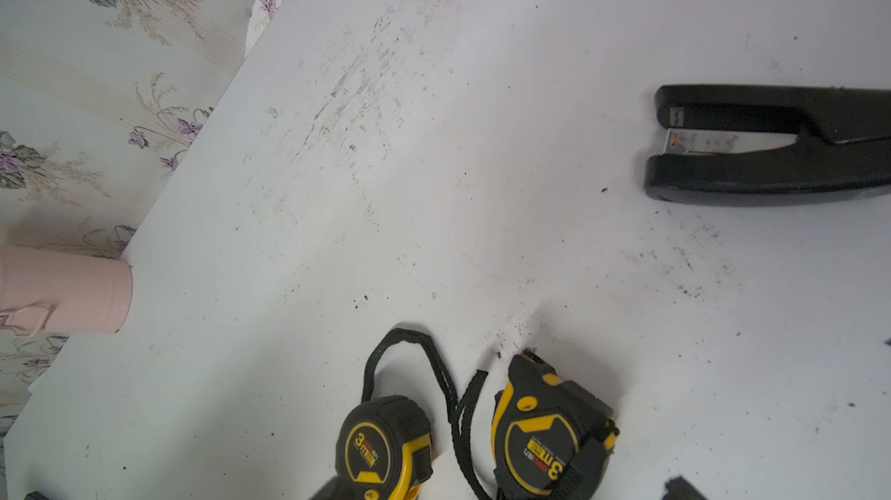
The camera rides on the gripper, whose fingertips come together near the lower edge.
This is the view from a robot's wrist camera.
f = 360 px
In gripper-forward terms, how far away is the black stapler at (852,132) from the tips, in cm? Something like 9.5 cm.
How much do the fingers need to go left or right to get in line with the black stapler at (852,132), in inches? Maybe 5.5 in to the right.
